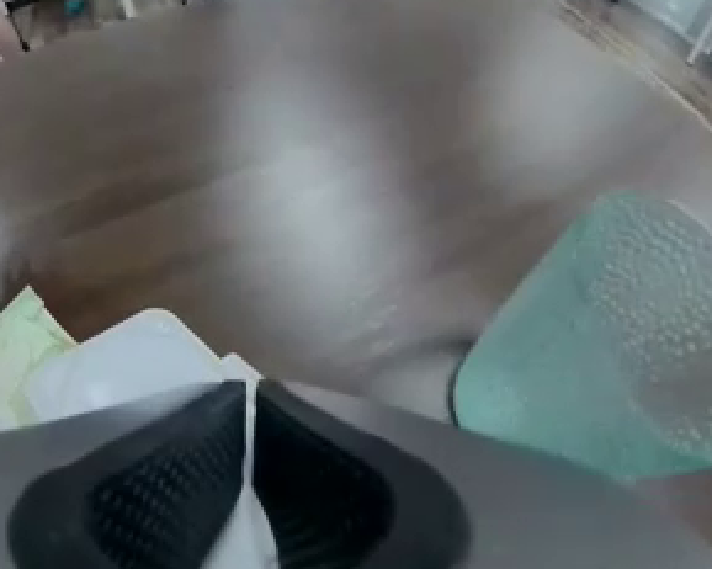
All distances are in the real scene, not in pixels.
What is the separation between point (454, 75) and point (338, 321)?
0.807ft

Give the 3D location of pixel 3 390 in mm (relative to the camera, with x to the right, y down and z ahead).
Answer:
(-109, 42, 87)

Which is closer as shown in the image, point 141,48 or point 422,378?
point 422,378

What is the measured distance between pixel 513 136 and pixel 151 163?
262 millimetres

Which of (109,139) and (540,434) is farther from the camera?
(109,139)

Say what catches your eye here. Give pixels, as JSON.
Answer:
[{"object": "green cup", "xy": [614, 333]}]

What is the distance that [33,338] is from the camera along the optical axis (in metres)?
0.101

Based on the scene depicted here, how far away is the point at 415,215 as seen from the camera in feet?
0.718

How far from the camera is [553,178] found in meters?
0.256

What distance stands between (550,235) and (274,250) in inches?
6.68

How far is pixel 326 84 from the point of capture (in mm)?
261

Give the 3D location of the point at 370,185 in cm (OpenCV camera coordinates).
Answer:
(1.0, -5.9, 22.3)

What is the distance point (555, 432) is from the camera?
0.369 feet

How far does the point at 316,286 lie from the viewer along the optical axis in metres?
0.188

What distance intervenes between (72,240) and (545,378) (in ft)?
0.737

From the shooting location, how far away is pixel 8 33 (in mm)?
989

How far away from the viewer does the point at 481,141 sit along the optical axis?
260mm

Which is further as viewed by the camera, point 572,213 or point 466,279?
point 572,213
